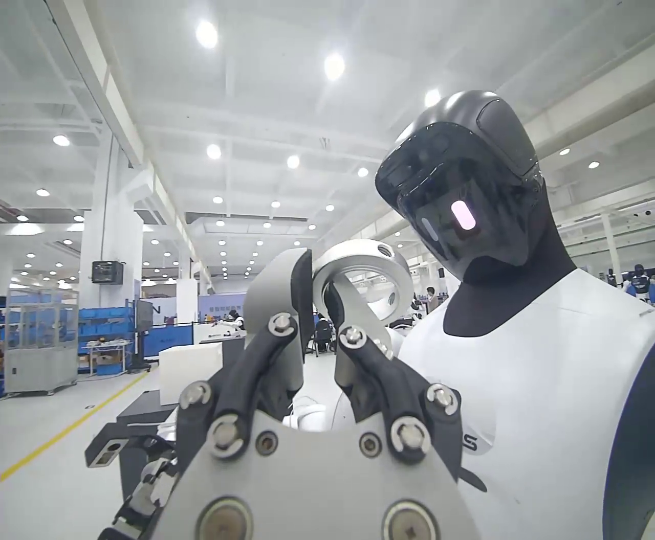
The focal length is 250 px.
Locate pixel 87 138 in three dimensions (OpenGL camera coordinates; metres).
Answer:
(-4.239, 2.466, -4.140)

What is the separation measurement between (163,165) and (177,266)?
3479 millimetres

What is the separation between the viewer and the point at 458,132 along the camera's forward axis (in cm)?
24.0

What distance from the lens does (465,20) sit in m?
2.75

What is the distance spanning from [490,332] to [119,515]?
567mm

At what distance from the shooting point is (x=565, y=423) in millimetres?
171

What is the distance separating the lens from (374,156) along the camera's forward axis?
5132mm

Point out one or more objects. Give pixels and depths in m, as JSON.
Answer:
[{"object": "metal collar", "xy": [353, 252], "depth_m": 0.115}]

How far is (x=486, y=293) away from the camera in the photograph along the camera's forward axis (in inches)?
12.06

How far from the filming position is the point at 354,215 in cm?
754.5

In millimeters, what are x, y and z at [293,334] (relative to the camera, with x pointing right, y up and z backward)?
(-9, -21, -83)

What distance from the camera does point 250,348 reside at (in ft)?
0.26

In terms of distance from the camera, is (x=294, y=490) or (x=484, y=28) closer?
(x=294, y=490)

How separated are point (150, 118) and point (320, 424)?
536.9cm

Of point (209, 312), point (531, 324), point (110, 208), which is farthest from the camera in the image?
point (209, 312)

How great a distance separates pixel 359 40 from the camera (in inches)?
118.70

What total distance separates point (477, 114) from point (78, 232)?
8.45 meters

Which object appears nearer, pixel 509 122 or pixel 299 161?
pixel 509 122
